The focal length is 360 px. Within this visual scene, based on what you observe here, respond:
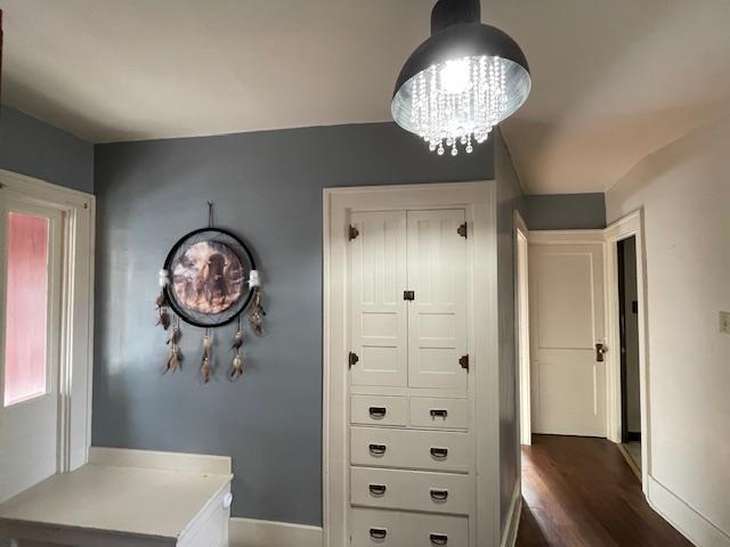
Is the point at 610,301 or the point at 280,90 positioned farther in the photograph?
the point at 610,301

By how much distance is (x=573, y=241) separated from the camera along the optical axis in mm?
3504

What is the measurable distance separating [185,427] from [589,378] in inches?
139

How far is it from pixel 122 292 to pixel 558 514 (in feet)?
10.3

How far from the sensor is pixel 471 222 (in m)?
1.88

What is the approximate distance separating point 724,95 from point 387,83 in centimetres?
164

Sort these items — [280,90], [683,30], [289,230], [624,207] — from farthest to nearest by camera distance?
[624,207], [289,230], [280,90], [683,30]

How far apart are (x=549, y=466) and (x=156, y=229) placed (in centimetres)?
346

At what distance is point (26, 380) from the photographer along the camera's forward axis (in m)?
1.98

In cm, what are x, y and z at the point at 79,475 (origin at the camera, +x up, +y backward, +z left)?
(-117, -208, 165)

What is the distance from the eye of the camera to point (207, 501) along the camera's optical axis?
6.03 feet

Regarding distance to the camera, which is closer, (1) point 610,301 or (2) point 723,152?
(2) point 723,152

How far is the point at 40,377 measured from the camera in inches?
80.7

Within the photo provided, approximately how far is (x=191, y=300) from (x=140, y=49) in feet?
4.18

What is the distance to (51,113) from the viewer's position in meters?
1.91

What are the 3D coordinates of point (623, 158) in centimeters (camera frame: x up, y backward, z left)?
(83, -261, -187)

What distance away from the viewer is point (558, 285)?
3.58 meters

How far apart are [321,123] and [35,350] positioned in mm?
2056

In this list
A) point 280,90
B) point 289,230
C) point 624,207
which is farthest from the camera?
point 624,207

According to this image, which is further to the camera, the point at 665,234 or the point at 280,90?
the point at 665,234

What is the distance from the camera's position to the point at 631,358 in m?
3.51

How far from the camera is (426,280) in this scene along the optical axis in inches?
75.4

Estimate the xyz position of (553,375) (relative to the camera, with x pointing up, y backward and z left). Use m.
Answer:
(-1.02, -3.58, -1.88)
